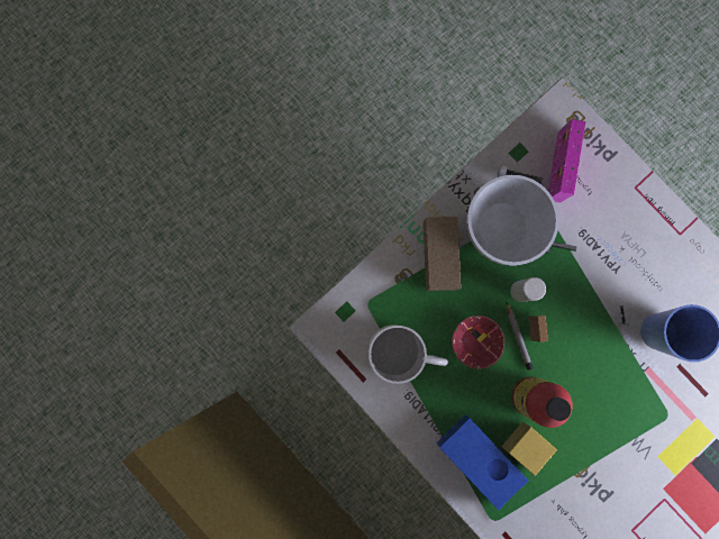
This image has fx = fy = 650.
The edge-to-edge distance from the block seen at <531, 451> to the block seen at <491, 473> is 0.006 m.
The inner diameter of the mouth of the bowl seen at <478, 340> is 0.077 m.
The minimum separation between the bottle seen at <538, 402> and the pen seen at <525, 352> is 0.011 m.
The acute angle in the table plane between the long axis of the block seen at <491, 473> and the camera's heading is 43 degrees.
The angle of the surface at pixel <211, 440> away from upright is 0 degrees.
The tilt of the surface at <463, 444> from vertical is 90 degrees.
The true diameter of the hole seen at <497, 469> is 0.031 m.
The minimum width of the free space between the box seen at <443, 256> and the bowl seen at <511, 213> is 0.013 m.
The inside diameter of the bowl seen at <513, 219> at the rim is 0.125 m.
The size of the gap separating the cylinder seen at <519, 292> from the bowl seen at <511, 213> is 0.022 m.
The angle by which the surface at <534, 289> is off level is 0 degrees.
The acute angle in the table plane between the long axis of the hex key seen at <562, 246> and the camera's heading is 78 degrees.
